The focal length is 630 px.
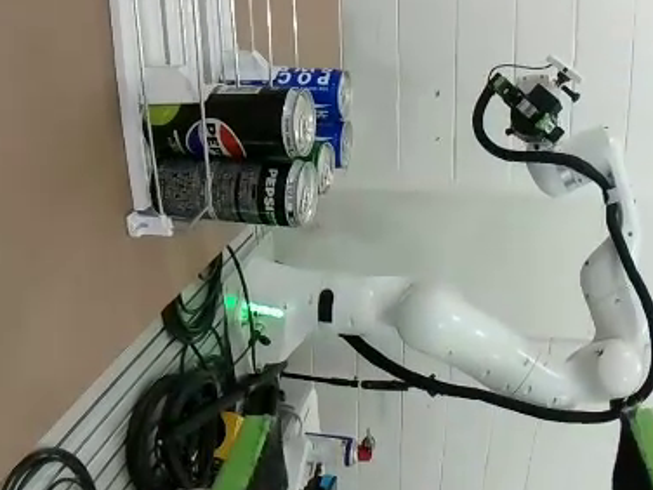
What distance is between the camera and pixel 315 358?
2209mm

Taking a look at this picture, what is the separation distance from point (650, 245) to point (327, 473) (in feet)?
4.197

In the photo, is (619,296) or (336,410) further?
(336,410)

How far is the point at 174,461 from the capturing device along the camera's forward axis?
0.835m

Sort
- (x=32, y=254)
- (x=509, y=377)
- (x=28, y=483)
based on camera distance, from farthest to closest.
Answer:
(x=509, y=377)
(x=28, y=483)
(x=32, y=254)

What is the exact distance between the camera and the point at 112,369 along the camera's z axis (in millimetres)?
755

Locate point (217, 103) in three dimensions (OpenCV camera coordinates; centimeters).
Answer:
(-8.6, -11.1, 48.1)

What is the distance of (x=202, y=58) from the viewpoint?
0.595 metres

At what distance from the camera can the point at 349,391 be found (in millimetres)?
2366

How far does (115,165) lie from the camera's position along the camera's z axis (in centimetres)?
48.9

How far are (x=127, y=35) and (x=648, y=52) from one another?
1700 millimetres

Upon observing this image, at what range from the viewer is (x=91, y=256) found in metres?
0.471

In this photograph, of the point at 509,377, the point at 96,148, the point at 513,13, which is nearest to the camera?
the point at 96,148

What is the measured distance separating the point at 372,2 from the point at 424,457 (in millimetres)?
1711

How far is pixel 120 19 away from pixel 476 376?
77.5 centimetres

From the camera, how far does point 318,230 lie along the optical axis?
7.020 ft

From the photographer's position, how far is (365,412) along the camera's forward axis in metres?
2.386

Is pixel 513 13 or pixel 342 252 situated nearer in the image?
pixel 513 13

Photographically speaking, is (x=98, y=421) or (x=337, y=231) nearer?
(x=98, y=421)

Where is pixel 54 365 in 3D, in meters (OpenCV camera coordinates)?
(-0.203, 0.090, 0.434)

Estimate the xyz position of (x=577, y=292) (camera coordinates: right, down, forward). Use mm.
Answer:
(818, 160, 1940)

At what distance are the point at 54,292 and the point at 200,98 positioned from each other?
18.7 cm

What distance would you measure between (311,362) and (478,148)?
0.942m
